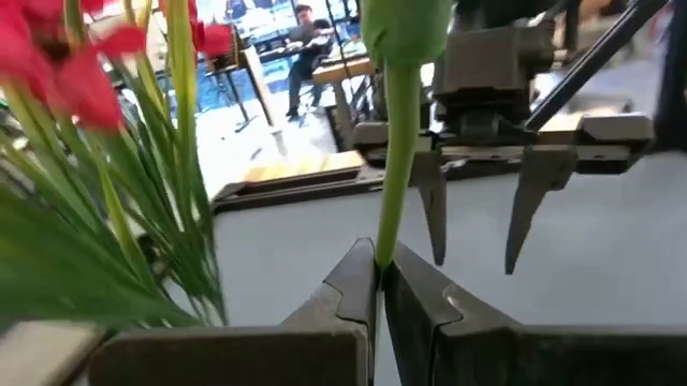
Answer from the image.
- Checking: how far is the spot at pixel (213, 93) from my camera right now? Report lengths in feet. Number only.
= 13.3
- Judge whether the spot at pixel (298, 117) lies more than 22 feet away from the camera. (Y/N)
= N
- Looking at this photo, what's the depth of the spot at pixel (389, 252)? Report lengths in feet. Number only.
= 0.3
- Give me the range from the camera to the spot at pixel (558, 261). Report lengths in feet. Number only.
= 1.2
- Tell me the distance from the viewpoint to the spot at pixel (302, 123). Report lengths in feet. Number only.
= 12.2
- Is it the spot at pixel (333, 247) or the spot at pixel (310, 117) that's farther from the camera?
= spot at pixel (310, 117)
